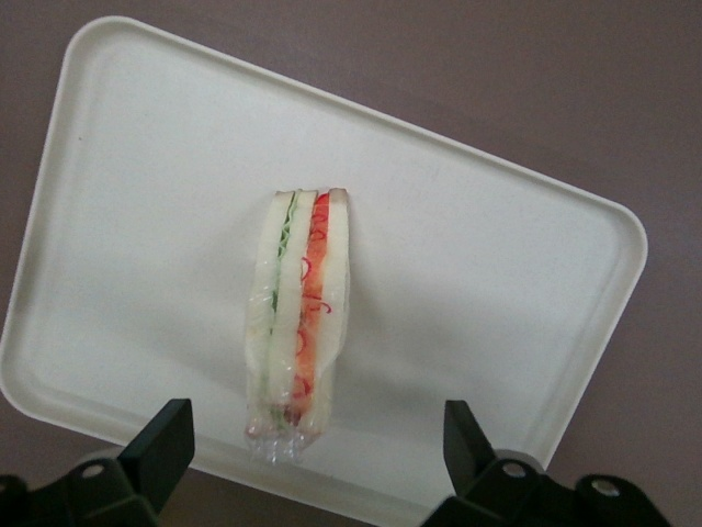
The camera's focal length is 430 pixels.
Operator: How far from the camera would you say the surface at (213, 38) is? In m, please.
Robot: 0.257 m.
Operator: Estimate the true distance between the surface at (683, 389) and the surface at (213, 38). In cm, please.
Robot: 38.9 cm.
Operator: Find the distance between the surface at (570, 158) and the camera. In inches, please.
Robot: 10.6 in.
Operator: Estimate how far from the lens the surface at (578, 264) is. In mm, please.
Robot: 280 mm.
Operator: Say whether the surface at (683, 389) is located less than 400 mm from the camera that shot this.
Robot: Yes.
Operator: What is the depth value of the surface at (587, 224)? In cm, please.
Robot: 27.6 cm.
